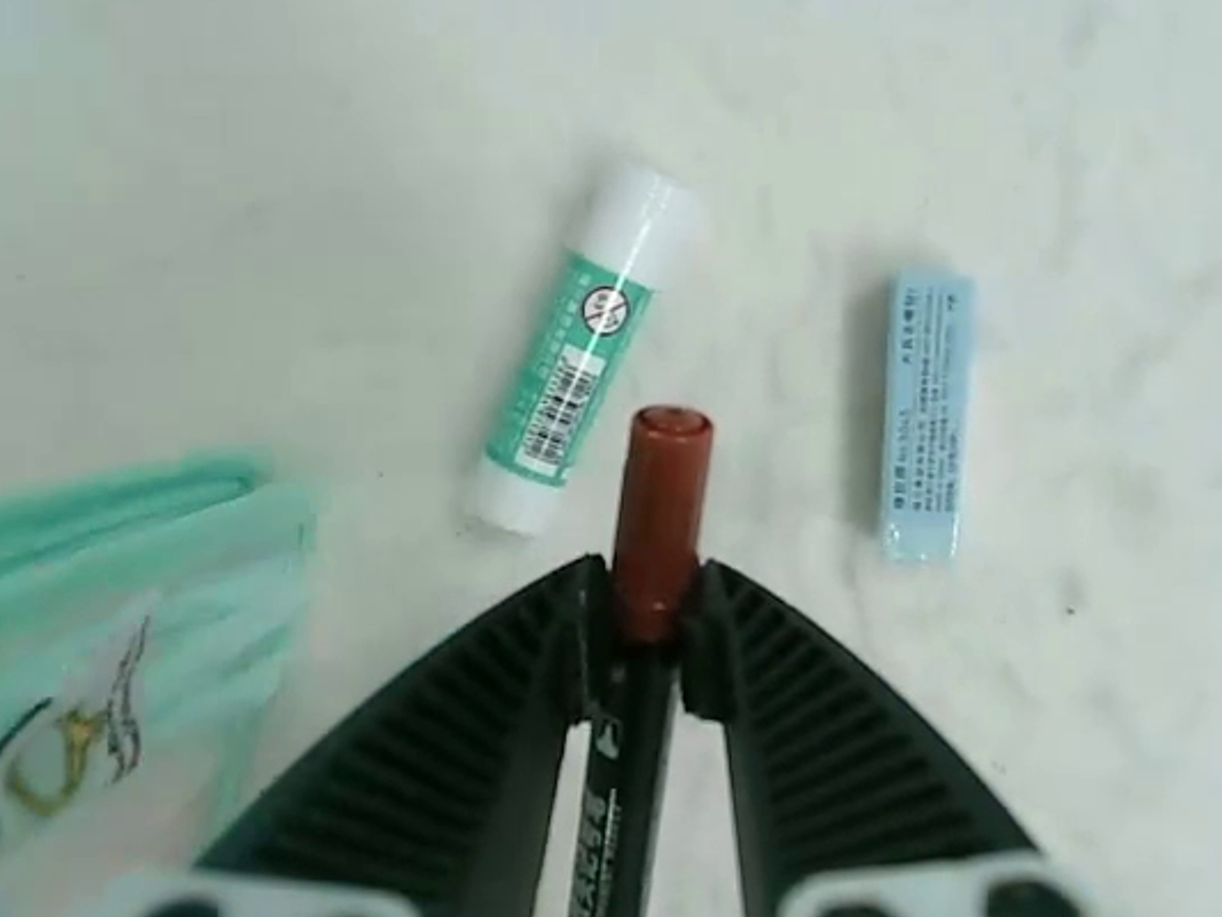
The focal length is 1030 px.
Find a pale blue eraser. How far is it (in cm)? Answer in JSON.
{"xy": [929, 420], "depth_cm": 20.9}
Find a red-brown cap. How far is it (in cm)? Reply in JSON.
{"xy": [666, 494], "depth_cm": 12.9}
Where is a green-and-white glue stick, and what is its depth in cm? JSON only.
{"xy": [576, 347], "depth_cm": 20.9}
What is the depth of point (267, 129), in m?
0.23
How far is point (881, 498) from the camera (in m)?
0.21
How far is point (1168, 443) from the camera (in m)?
0.22
